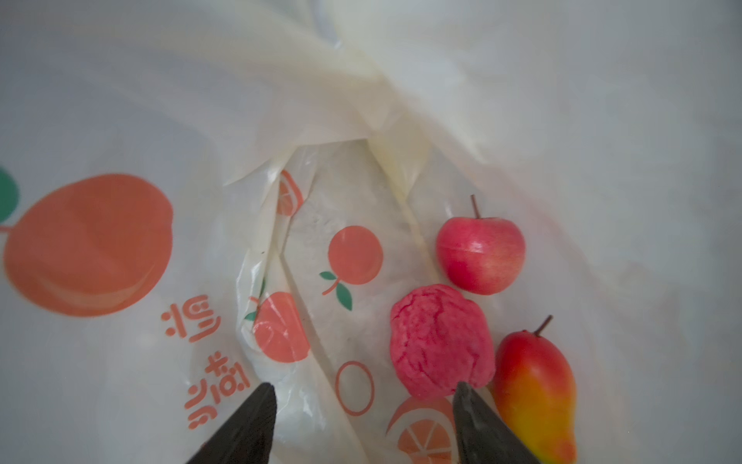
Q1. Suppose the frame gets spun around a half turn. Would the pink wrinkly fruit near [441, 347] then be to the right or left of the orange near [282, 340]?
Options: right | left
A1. left

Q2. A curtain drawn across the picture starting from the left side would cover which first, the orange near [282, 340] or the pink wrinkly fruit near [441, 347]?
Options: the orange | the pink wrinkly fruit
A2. the orange

